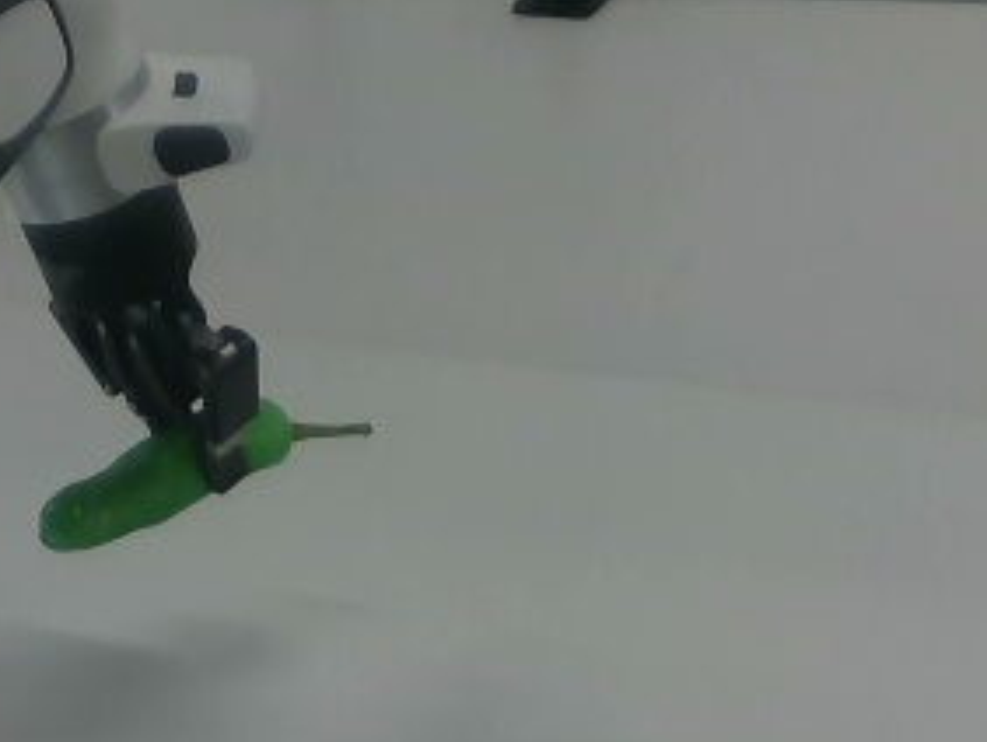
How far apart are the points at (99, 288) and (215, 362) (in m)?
0.063
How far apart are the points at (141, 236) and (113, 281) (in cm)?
2.5
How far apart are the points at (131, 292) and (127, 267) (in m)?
0.013
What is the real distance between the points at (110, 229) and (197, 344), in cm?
7.2
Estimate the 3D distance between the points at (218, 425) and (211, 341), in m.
0.045
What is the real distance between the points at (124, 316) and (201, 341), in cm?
5.0
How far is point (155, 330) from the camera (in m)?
0.999
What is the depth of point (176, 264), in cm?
98.3
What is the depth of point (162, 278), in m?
0.979
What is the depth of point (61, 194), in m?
0.936
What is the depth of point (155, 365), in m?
1.011
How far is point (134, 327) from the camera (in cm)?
100.8
